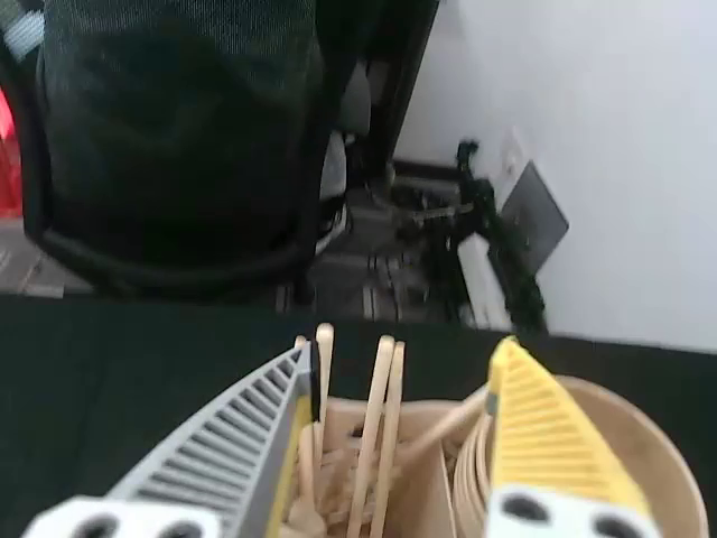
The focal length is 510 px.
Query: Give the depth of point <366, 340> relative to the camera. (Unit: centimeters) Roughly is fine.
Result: Depth: 41 cm.
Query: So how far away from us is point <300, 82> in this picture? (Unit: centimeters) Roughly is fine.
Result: Point <300, 82> sits about 62 cm away.
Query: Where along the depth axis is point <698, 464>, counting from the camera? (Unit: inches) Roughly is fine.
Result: 15 in, roughly.
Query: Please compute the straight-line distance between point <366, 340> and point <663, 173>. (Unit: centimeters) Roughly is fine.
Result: About 68 cm apart.
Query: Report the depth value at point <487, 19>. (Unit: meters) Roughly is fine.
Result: The camera is 1.31 m from point <487, 19>.
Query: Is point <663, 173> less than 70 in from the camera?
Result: Yes
